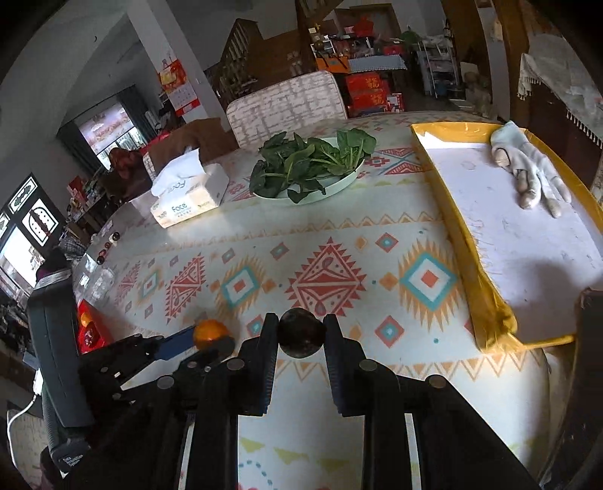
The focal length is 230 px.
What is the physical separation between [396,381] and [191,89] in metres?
2.840

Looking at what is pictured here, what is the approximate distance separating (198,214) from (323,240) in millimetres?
260

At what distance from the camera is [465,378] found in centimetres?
11.3

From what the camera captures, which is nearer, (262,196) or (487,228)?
(487,228)

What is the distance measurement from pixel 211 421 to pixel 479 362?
0.550 ft

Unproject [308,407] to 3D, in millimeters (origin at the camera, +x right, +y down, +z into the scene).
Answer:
(7, 105, 142)

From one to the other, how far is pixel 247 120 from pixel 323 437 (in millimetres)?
888

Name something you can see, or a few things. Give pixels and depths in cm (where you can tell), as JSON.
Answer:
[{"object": "white glove", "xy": [528, 169]}, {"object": "dark brown round fruit", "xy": [301, 332], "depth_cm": 11.4}, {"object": "tissue box", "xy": [188, 198], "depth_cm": 35.5}, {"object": "yellow-rimmed tray", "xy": [486, 271]}]

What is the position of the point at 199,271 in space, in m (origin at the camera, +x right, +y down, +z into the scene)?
(-0.128, 0.015, 0.283)

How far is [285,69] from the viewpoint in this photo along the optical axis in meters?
2.611

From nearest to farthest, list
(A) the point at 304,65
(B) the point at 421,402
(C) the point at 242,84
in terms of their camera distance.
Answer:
1. (B) the point at 421,402
2. (A) the point at 304,65
3. (C) the point at 242,84

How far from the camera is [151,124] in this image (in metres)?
4.722

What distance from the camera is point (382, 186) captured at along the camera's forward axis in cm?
26.7

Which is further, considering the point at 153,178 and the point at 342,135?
the point at 153,178

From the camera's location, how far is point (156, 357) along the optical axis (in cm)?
15.9

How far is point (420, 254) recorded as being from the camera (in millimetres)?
189

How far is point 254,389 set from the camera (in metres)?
0.071

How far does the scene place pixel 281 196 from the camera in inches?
11.82
